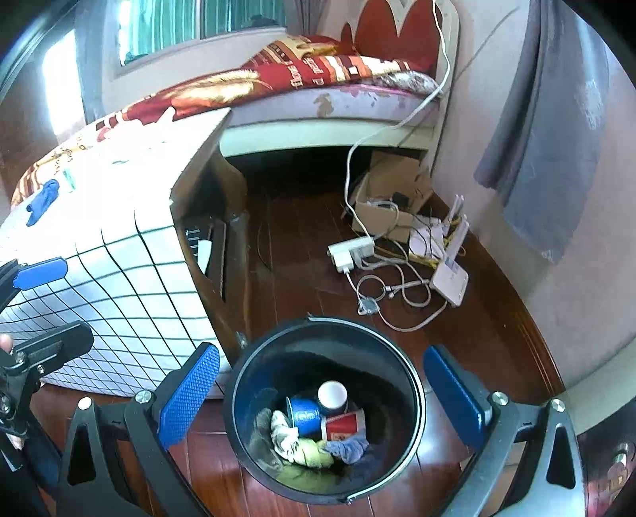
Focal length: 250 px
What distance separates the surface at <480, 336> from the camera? Roughly 22.0 inches from the viewpoint.
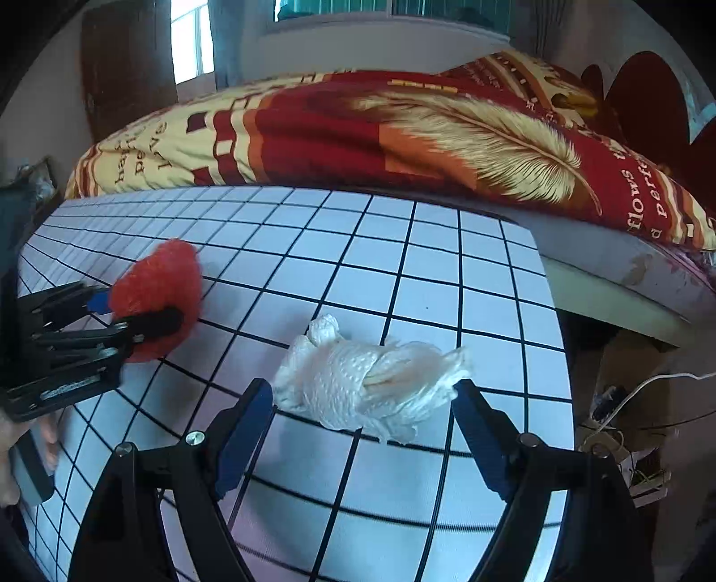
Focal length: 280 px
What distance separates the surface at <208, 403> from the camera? Roughly 5.3 inches from the viewpoint.
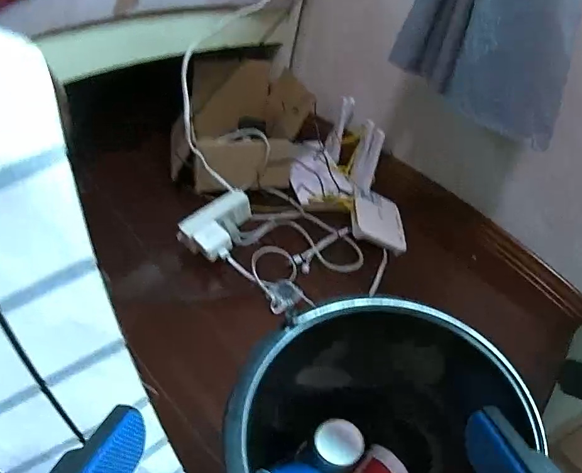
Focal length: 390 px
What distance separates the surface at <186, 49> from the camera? Roughly 28.6 inches from the viewpoint.
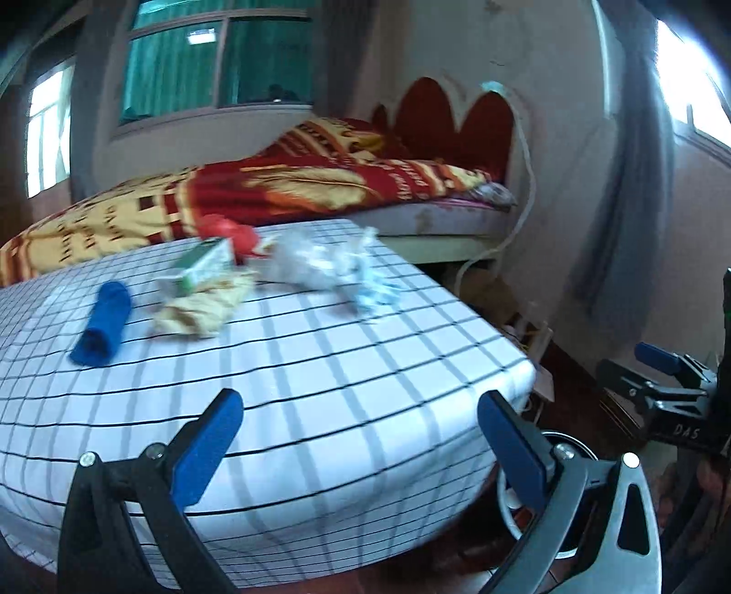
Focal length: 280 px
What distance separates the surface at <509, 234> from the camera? Roughly 38.4 inches from the viewpoint.
